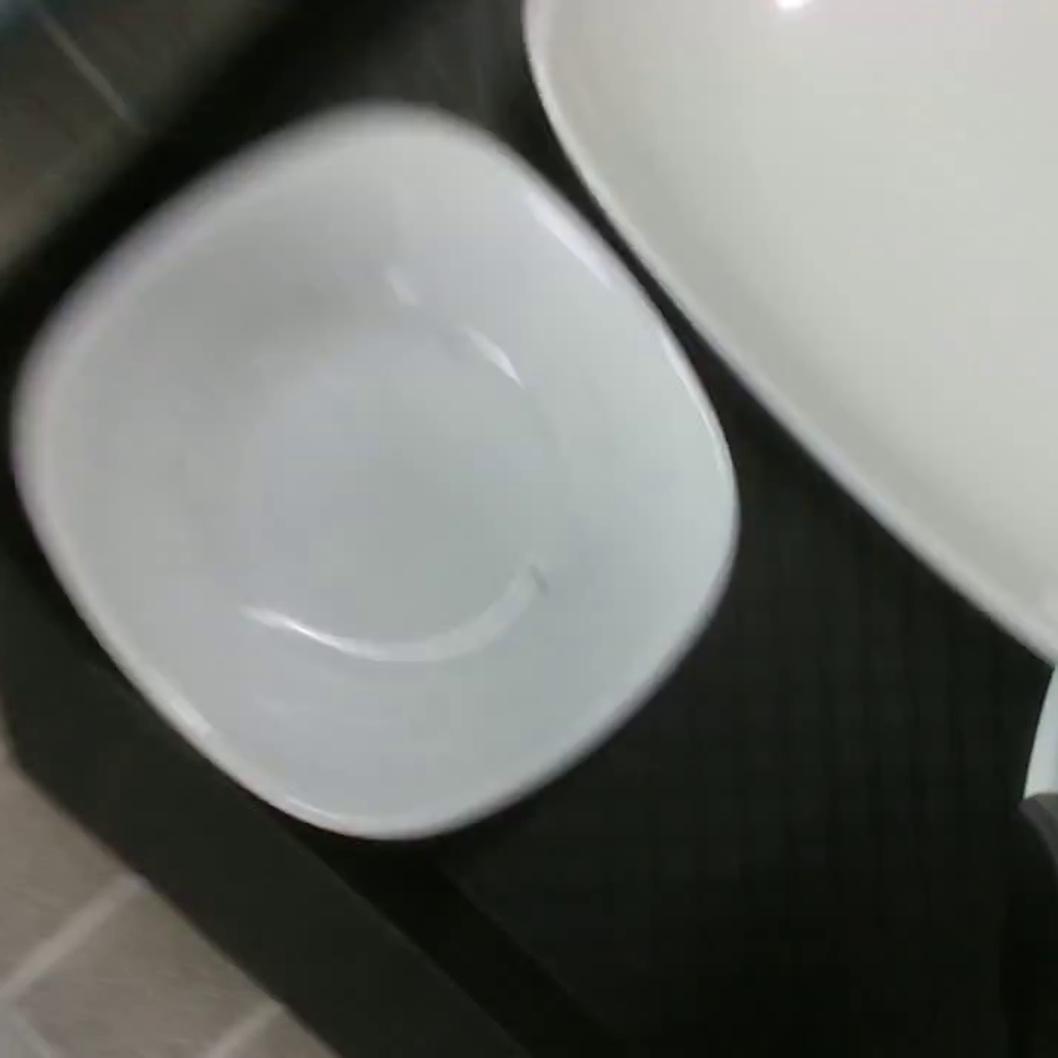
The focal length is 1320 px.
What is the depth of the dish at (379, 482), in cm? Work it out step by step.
True size ≈ 13.3 cm
Opposite edges: (169, 204), (588, 748)
Size in the image = √((588 - 169)² + (748 - 204)²) = 687 px
Distance = focal length · true size / size in the image = 1320 · 13.3 / 687 = 25.6 cm
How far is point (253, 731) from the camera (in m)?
0.254
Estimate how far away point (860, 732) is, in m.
0.300
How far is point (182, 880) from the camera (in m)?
0.256
